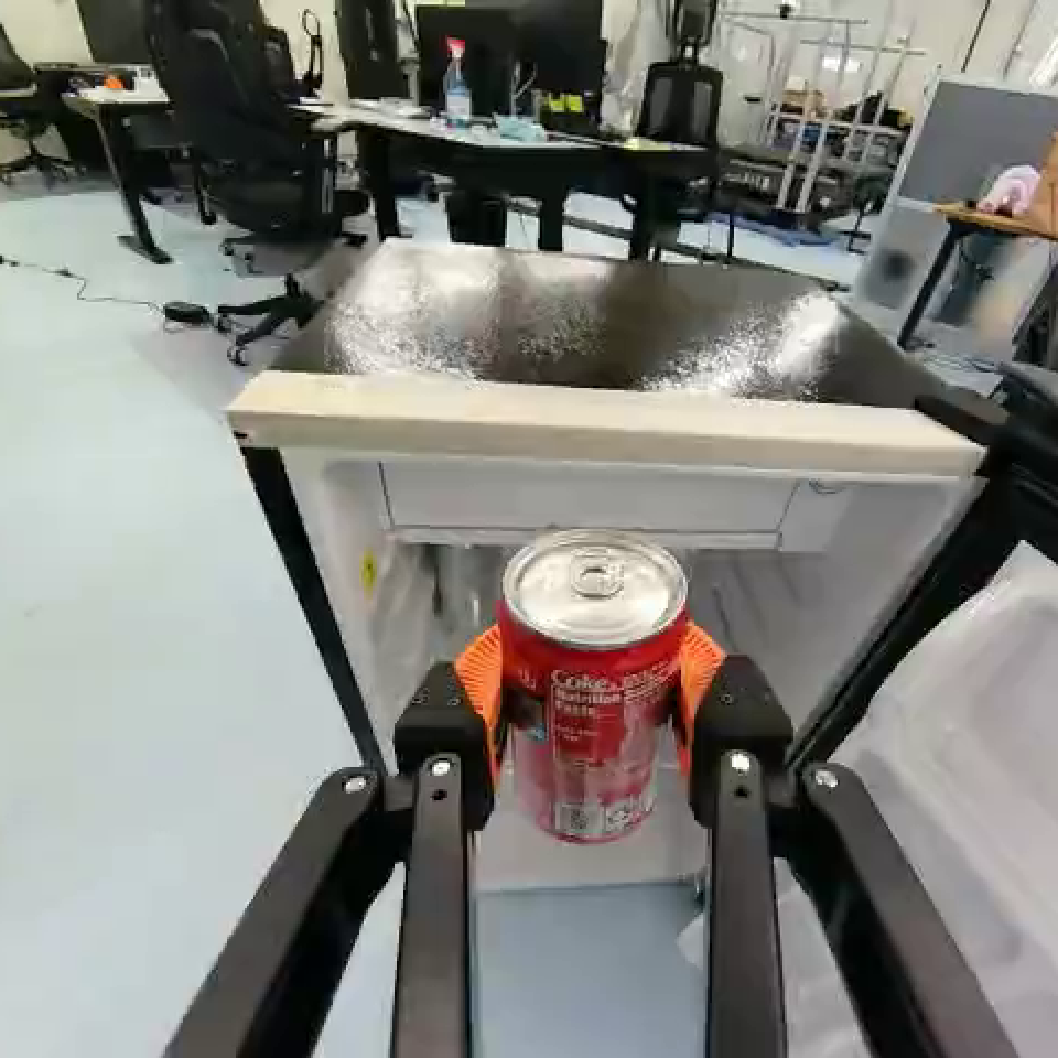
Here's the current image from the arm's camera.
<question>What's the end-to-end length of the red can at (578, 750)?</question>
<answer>97 millimetres</answer>
